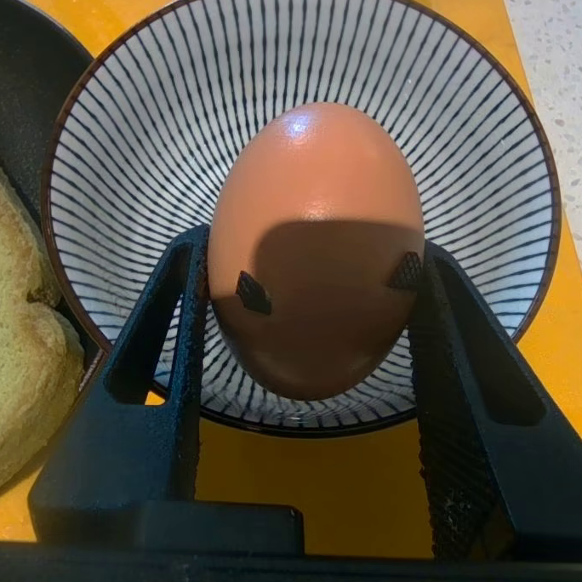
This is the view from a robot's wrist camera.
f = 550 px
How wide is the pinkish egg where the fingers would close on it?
3.6 centimetres
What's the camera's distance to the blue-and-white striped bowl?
14.9 centimetres
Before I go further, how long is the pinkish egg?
6.0 centimetres
